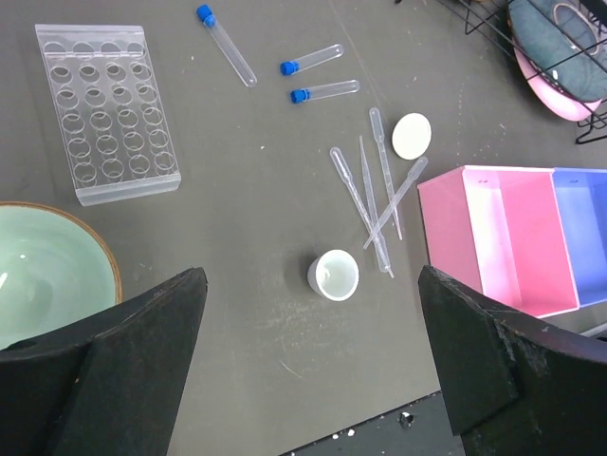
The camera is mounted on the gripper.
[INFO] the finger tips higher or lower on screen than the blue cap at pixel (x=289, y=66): lower
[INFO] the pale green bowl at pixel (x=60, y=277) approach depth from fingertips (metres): 0.061
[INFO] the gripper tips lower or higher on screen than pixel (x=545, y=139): lower
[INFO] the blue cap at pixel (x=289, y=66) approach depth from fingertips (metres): 0.296
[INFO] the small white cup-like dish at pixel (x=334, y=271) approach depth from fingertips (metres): 0.118
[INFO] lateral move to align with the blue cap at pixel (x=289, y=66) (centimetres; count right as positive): -2.3
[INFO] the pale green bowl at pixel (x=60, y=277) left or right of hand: left
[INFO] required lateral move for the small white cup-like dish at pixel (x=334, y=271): right
